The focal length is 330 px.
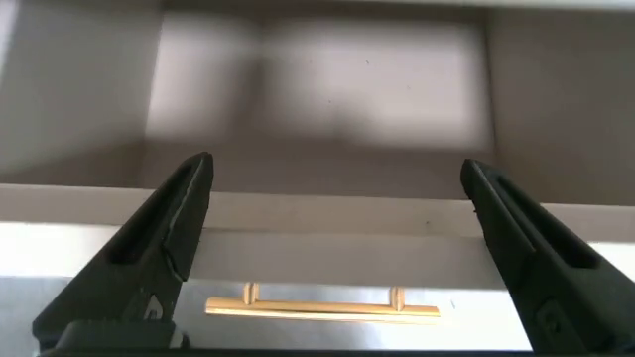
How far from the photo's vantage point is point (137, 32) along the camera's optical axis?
1.006 ft

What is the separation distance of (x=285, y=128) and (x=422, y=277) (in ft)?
0.80

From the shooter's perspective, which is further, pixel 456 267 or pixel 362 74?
pixel 362 74

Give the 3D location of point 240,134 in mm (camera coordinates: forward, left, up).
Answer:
(344, 80, 47)

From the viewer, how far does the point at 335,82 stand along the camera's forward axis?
1.128ft

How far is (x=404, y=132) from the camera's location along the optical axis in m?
0.34

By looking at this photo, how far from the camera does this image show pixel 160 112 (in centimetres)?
34.9

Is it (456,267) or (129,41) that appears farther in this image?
(129,41)

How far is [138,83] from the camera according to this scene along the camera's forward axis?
312 millimetres

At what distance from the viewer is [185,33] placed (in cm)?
36.0

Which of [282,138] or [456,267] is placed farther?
[282,138]

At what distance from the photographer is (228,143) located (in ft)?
1.13

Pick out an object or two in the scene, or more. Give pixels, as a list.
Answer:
- pulled-out drawer [317,226]

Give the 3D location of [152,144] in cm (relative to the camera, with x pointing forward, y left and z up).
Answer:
(33.9, 17.1, 3.6)

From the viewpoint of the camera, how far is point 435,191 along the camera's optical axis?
0.34m

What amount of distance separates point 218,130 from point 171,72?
0.282 ft

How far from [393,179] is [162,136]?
24.8 cm

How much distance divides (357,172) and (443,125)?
10.4 centimetres
